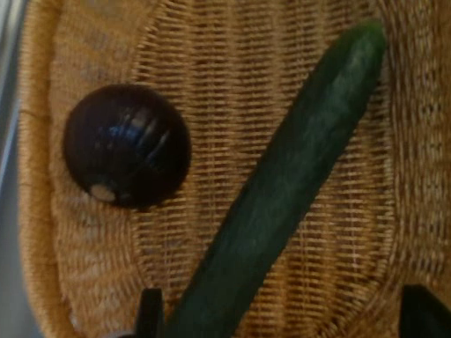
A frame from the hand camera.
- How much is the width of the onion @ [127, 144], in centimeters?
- 7.8 cm.
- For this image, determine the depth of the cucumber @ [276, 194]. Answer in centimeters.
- 29.3 cm.
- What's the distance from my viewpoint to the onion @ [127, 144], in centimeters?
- 30.5 cm.
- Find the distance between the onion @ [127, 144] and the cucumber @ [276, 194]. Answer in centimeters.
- 8.9 cm.
